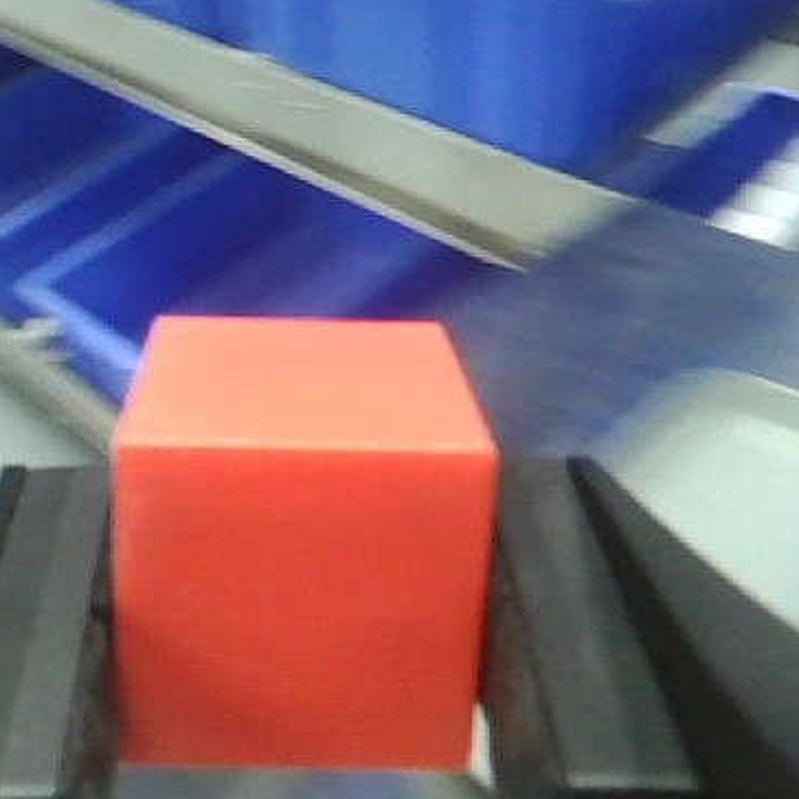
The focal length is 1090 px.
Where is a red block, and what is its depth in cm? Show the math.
Location: (299, 545)
Edge pixels: (114, 540), (489, 546)
Apparent size = sqrt((489 - 114)^2 + (546 - 540)^2) = 375 px
True size: about 3.6 cm
Distance from the camera = focal length * true size / apparent size = 1090 * 3.6 / 375 = 10.5 cm
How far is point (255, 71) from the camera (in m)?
0.863
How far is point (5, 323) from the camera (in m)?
1.421
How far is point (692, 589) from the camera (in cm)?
9.1
